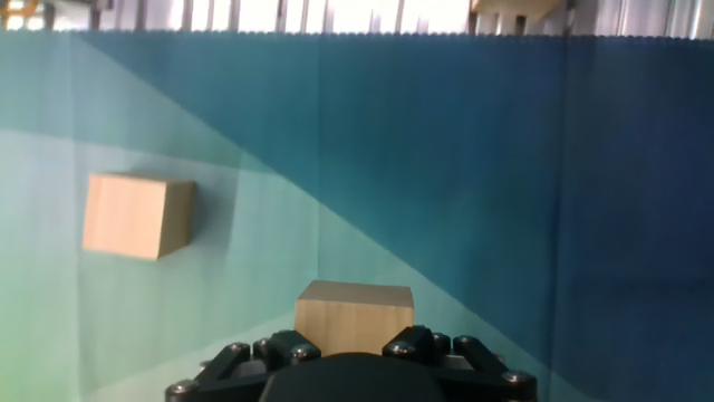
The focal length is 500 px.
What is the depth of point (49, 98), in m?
0.439
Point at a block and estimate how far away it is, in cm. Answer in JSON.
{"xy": [140, 206], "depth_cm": 38.5}
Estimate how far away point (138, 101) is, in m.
0.437
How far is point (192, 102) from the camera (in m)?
0.435
